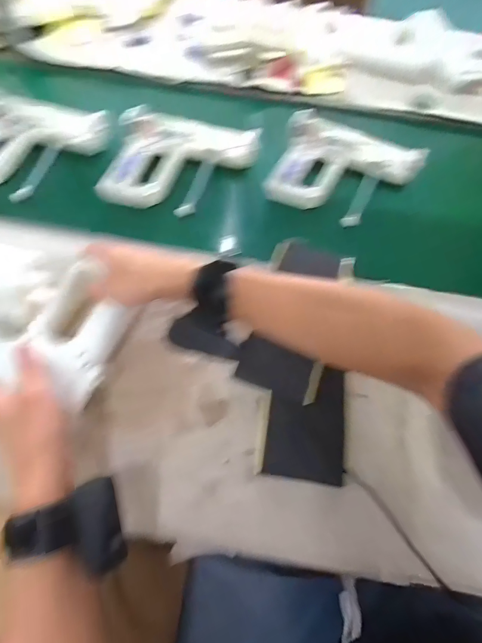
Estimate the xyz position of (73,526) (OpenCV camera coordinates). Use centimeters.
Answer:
(-13.1, 16.0, 27.1)

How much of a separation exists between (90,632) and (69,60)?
87.3 centimetres

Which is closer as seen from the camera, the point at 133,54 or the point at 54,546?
the point at 54,546

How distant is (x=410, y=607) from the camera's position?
42.6 cm

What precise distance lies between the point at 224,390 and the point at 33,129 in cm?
54.1

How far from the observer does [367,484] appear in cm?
36.2

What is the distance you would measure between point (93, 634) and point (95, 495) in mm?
96

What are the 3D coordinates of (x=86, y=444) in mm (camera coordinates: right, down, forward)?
(-165, 131, 372)

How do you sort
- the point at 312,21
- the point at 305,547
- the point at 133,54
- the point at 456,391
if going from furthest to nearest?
1. the point at 312,21
2. the point at 133,54
3. the point at 305,547
4. the point at 456,391

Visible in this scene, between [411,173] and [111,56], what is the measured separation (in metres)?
0.62

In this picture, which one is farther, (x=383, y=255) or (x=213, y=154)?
(x=383, y=255)

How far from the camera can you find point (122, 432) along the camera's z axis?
0.39 metres

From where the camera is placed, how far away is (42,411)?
29.6 cm

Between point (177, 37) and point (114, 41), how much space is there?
129 millimetres

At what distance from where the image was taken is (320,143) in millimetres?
584

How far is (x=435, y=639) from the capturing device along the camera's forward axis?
404 mm

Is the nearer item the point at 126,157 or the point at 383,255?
the point at 126,157

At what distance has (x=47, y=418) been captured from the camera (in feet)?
0.97

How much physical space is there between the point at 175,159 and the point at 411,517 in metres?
0.58

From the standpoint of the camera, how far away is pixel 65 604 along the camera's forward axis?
10.08 inches

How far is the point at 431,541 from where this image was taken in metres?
0.35

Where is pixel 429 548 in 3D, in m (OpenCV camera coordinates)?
(0.188, 0.227, 0.347)

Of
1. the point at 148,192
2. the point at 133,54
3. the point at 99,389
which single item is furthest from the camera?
the point at 133,54
